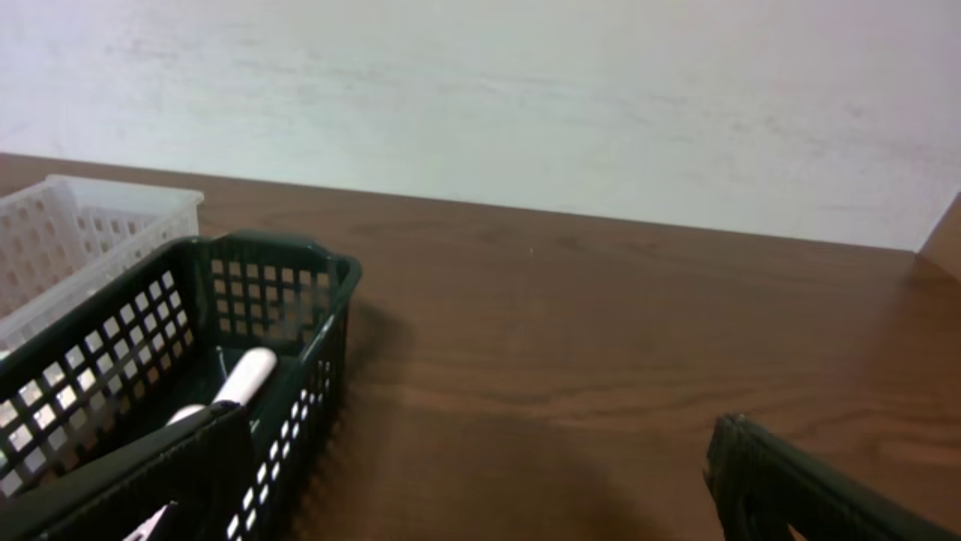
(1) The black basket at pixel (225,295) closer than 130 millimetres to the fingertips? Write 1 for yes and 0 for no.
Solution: 0
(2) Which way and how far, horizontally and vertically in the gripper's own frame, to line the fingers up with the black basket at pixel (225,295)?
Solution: left: 173 millimetres, then down: 84 millimetres
